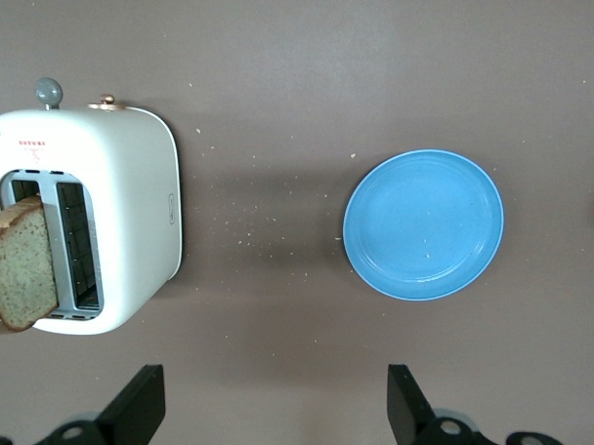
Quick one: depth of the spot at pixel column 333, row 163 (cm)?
48.0 centimetres
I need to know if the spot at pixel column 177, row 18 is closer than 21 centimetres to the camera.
nope
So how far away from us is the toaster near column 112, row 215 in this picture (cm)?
34.5 centimetres
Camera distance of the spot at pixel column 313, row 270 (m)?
0.523 metres
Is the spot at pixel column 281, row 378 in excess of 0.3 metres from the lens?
yep
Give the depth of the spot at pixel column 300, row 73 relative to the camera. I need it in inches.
17.8 inches
